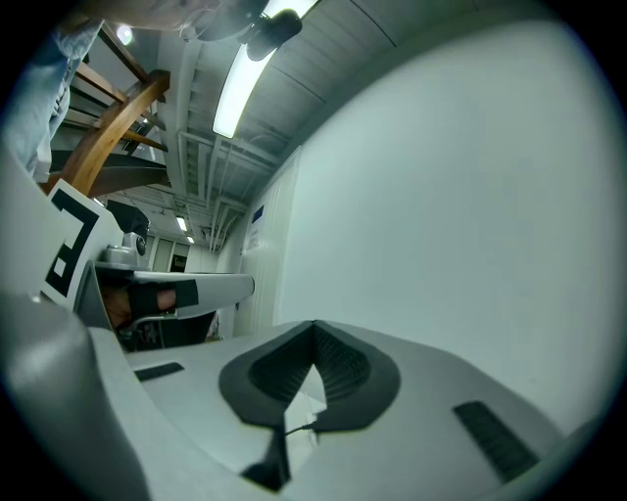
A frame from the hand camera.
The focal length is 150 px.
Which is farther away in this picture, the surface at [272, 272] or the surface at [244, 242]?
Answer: The surface at [244, 242].
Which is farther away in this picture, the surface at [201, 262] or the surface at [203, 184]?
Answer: The surface at [201, 262].
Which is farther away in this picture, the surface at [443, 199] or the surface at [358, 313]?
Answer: The surface at [358, 313].
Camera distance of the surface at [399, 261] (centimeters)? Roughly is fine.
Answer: 32cm.
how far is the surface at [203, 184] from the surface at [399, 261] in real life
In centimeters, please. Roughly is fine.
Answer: 220cm.
